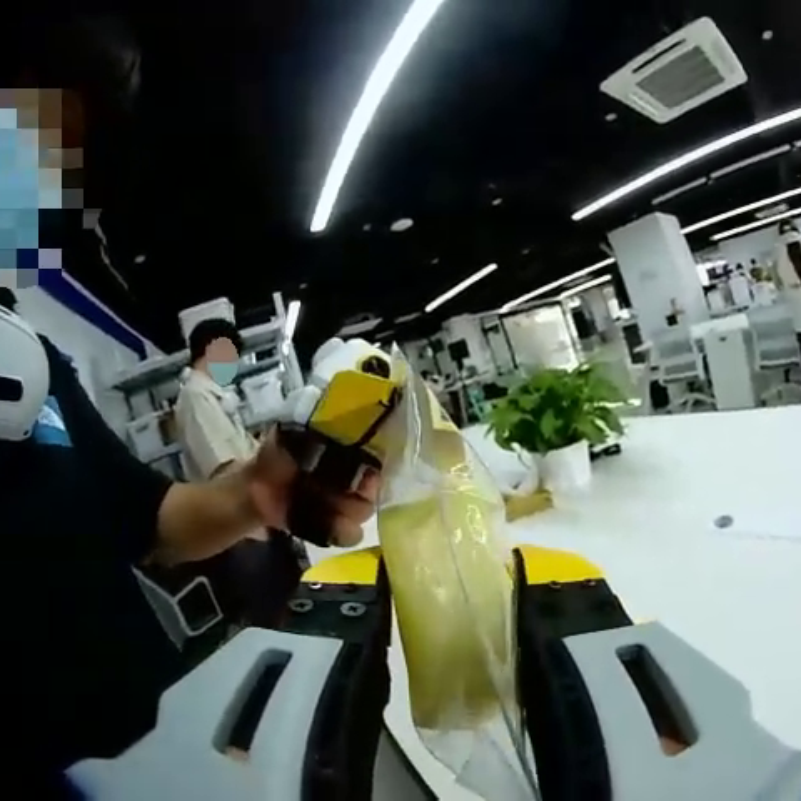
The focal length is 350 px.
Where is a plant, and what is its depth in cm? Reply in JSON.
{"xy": [558, 409], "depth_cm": 78.8}
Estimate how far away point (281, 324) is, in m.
2.149
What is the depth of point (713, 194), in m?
3.628
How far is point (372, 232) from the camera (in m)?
3.302
